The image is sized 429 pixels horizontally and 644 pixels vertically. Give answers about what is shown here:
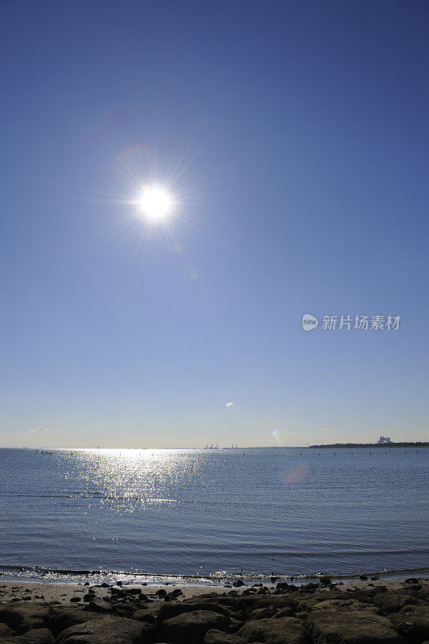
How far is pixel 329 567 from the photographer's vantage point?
1024 inches

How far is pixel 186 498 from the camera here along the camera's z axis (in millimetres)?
62531

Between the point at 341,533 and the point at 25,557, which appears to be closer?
the point at 25,557

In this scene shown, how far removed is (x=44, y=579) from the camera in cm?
2322

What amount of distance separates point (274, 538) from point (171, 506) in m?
23.6

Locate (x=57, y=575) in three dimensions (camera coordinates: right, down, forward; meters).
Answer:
(-8.73, 14.13, 23.94)

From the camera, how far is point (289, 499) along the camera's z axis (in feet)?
193

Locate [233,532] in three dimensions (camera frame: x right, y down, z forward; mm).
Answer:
(1600, 17430, 35625)

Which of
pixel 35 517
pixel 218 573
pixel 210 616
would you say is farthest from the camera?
pixel 35 517

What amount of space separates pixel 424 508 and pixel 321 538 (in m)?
23.8

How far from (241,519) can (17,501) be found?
32.4 meters

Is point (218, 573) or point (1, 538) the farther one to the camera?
point (1, 538)

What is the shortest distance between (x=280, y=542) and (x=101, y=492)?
170 feet

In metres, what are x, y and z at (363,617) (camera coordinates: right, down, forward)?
(4.13, 8.21, 11.94)

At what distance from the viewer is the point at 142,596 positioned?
18.4 m

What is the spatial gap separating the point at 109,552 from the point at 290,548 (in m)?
12.6

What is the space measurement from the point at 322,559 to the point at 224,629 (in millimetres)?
17265

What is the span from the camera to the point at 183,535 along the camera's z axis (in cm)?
3472

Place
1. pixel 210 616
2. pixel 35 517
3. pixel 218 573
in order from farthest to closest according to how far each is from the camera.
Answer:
pixel 35 517
pixel 218 573
pixel 210 616

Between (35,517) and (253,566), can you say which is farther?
(35,517)

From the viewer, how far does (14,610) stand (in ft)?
45.9

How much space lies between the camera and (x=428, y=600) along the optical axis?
1608 centimetres

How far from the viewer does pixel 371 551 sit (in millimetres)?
29469
